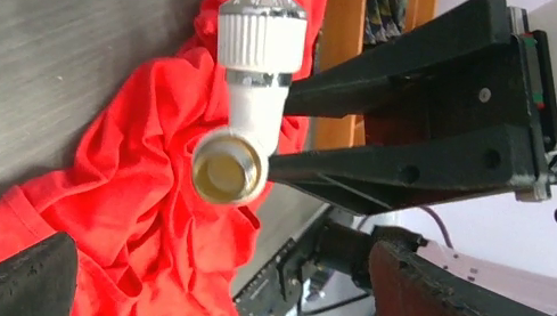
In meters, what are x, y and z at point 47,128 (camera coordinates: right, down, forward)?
(-0.148, -0.019, 0.303)

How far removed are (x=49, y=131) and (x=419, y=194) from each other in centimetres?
22.7

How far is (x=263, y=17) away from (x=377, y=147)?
0.239 ft

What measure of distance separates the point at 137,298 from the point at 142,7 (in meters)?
0.206

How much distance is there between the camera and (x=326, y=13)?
569 millimetres

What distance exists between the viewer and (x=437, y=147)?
8.09 inches

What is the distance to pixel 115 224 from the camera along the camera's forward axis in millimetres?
323

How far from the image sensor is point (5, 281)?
9.5 centimetres

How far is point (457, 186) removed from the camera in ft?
0.655

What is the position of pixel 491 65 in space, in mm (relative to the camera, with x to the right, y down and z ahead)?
(85, -37, 209)

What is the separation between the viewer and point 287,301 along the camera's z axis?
0.649 meters

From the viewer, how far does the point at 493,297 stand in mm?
99

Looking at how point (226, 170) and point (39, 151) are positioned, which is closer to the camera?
point (226, 170)

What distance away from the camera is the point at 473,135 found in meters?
0.197

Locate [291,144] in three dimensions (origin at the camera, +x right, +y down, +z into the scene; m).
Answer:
(0.010, -0.012, 0.449)

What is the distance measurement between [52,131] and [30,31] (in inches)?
2.50

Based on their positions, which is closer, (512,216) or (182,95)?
(182,95)

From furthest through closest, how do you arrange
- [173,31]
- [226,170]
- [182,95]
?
[173,31], [182,95], [226,170]

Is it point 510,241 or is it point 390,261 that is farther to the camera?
point 510,241

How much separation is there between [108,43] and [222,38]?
0.161m

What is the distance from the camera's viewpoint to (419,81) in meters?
0.230

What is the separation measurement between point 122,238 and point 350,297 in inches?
23.68

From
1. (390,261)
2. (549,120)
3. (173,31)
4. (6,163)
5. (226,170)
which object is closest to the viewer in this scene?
(390,261)
